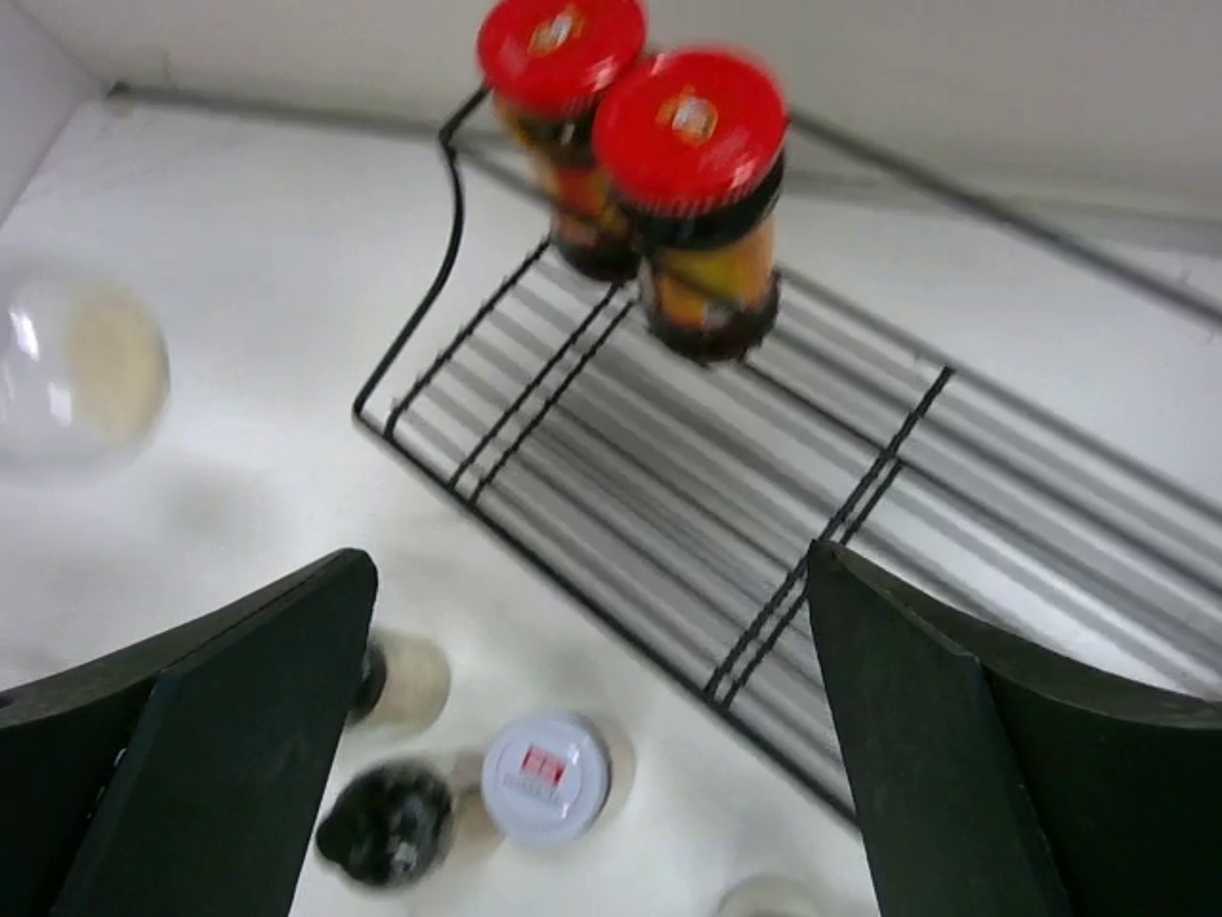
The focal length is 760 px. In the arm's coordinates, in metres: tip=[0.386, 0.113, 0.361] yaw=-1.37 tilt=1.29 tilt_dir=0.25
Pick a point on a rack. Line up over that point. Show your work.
Rack: at (663, 486)
Going straight down, the gripper lands at: (709, 716)
Offset right in the image ≈ -0.021 m
Offset up in the image ≈ 0.145 m
Image right, in the arm's axes = (cos(yaw), sin(yaw)) = (cos(-1.37), sin(-1.37)) = (0.199, -0.980)
Image up, in the arm's axes = (-sin(yaw), cos(yaw)) = (0.980, 0.199)
Move = offset right * image right + offset up * image up = -0.021 * (0.199, -0.980) + 0.145 * (0.980, 0.199) = (0.138, 0.049) m
New position = tip + move = (0.386, 0.113) + (0.138, 0.049) = (0.524, 0.162) m
Length of the move = sqrt(0.138^2 + 0.049^2) = 0.146 m
Lined up before moving (within 0.02 m)? 0.146 >= 0.02, so no
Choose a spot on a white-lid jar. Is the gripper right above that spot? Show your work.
White-lid jar: at (558, 772)
Going straight down, the gripper lands at: (709, 716)
Offset right in the image ≈ -0.068 m
Offset up in the image ≈ -0.033 m
Image right, in the arm's axes = (cos(yaw), sin(yaw)) = (cos(-1.37), sin(-1.37)) = (0.199, -0.980)
Image up, in the arm's axes = (-sin(yaw), cos(yaw)) = (0.980, 0.199)
Move = offset right * image right + offset up * image up = -0.068 * (0.199, -0.980) + (-0.033) * (0.980, 0.199) = (-0.046, 0.060) m
New position = tip + move = (0.386, 0.113) + (-0.046, 0.060) = (0.340, 0.173) m
Length of the move = sqrt((-0.046)^2 + 0.060^2) = 0.076 m
Lined up (within 0.02 m)? 0.076 >= 0.02, so no
